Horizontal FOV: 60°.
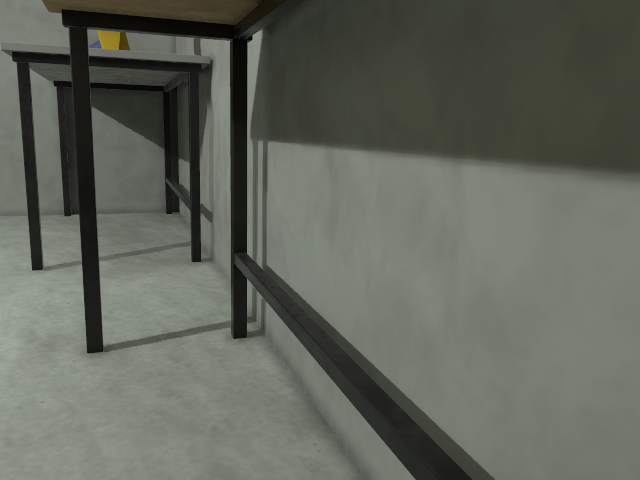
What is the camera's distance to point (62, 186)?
328.8cm

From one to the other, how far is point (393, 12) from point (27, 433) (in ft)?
3.007

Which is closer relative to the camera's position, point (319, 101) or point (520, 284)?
point (520, 284)

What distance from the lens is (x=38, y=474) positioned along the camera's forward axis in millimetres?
860

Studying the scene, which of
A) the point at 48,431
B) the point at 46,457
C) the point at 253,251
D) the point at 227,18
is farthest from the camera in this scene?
the point at 253,251

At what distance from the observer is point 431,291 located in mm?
665

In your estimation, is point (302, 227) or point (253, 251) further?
point (253, 251)

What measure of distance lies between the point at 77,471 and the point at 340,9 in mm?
846

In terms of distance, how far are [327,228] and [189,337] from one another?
2.064 feet

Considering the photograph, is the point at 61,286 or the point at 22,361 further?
the point at 61,286

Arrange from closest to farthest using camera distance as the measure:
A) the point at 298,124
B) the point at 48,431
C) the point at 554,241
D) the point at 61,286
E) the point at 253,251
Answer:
the point at 554,241 < the point at 48,431 < the point at 298,124 < the point at 253,251 < the point at 61,286

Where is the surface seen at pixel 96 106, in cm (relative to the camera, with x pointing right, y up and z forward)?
(-131.8, 78.7, 326.7)

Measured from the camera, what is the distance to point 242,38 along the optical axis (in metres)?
1.281

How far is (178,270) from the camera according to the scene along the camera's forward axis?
2.107m

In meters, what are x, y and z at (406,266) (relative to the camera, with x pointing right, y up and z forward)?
(0.113, -0.035, 0.722)

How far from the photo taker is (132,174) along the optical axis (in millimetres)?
3407

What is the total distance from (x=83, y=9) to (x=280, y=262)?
0.687m

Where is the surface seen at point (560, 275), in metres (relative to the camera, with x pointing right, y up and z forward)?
(0.203, -0.030, 0.467)

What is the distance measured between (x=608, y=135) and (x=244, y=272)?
963mm

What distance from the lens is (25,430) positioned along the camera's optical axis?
982mm

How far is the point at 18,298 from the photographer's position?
171.8 centimetres

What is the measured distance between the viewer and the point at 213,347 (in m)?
1.377

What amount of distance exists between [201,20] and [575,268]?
1063mm
